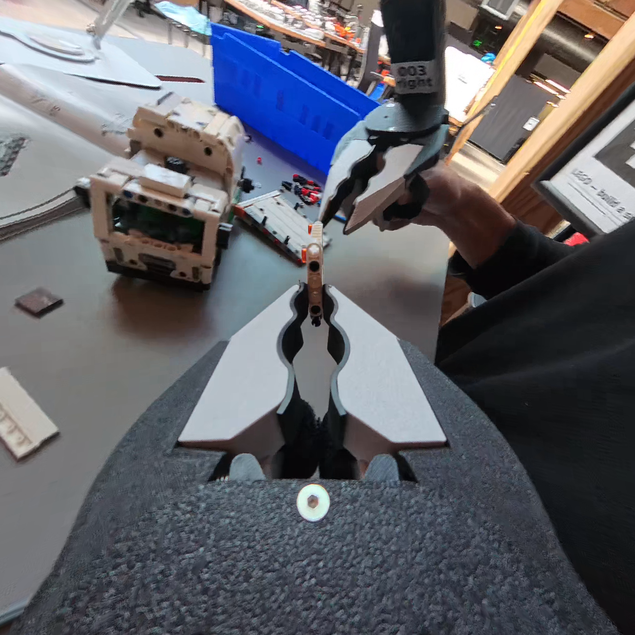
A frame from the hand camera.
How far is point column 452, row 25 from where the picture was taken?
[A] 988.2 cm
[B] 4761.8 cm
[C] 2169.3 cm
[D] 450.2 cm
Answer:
[D] 450.2 cm
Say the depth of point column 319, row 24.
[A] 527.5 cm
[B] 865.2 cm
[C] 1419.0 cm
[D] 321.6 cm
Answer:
[D] 321.6 cm
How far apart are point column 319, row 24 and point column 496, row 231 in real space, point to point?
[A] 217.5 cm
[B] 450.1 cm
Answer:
[B] 450.1 cm
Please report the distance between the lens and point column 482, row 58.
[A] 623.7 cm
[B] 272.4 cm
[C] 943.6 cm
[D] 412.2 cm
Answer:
[D] 412.2 cm
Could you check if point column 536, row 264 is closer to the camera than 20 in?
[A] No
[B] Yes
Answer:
[B] Yes
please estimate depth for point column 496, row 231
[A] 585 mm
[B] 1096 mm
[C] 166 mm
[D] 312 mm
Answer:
[D] 312 mm
